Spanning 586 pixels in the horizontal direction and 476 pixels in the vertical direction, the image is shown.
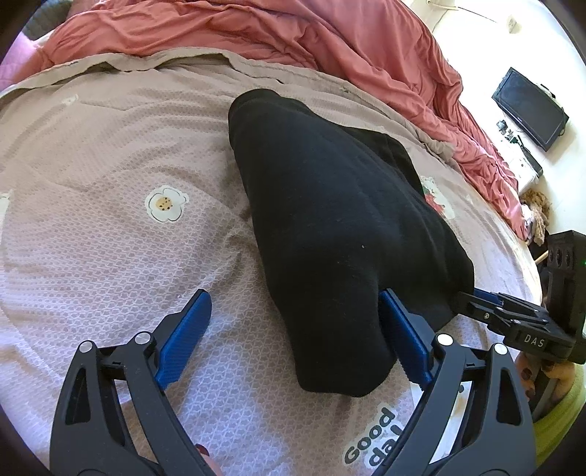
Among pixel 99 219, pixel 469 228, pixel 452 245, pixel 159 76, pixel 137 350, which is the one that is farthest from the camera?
pixel 469 228

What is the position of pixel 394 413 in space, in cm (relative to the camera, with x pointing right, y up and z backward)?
(6.7, -11.9, -10.3)

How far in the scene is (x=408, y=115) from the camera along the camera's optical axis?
47.6cm

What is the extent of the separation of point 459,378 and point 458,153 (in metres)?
0.756

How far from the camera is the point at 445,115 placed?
624 millimetres

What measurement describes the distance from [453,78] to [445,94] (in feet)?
0.248

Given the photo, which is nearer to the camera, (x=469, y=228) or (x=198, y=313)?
(x=198, y=313)

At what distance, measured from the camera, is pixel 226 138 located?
0.684ft

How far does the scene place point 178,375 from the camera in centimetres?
6.8

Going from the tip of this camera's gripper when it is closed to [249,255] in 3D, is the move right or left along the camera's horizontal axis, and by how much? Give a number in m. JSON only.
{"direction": "left", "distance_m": 0.028}

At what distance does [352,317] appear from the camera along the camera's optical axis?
8.4 centimetres

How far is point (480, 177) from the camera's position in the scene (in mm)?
578

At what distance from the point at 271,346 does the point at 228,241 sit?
0.072 meters

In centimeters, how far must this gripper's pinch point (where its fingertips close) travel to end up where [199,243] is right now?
6.6

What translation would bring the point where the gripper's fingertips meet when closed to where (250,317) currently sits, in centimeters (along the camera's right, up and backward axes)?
(-2.3, -1.2, 1.2)

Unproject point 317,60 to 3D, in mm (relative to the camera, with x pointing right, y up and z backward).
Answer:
(60, 423, -429)

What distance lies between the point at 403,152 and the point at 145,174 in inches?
10.20

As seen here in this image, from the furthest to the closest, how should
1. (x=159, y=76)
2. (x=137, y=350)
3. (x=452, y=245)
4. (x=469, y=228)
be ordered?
(x=469, y=228)
(x=159, y=76)
(x=452, y=245)
(x=137, y=350)

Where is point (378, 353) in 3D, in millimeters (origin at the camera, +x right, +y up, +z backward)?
(36, -50, -80)

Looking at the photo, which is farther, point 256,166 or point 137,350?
point 256,166

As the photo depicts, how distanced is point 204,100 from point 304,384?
0.297 meters

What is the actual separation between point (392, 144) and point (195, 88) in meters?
0.269

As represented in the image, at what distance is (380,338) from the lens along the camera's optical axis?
83mm

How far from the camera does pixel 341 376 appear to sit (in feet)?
0.258

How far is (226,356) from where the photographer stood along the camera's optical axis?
0.100 m

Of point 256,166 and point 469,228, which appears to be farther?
point 469,228

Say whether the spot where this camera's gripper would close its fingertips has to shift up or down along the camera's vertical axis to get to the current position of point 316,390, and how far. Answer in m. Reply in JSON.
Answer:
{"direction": "down", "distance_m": 0.036}
